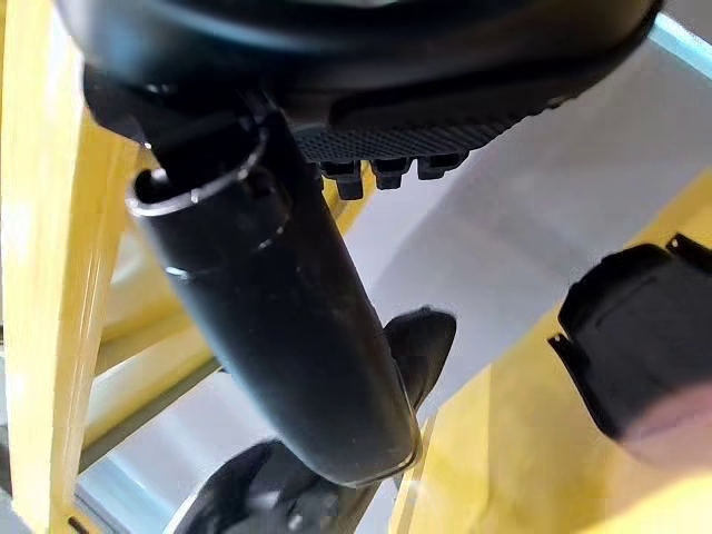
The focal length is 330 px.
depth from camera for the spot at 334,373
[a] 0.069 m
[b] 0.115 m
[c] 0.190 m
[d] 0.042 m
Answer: [a] 0.069 m
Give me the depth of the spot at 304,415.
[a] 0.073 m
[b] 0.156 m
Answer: [a] 0.073 m
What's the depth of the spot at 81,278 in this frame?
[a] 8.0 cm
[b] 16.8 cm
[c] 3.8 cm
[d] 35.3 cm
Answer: [b] 16.8 cm
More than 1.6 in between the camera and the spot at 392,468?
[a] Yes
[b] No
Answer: [a] Yes
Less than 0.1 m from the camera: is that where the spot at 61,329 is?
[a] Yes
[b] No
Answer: [b] No
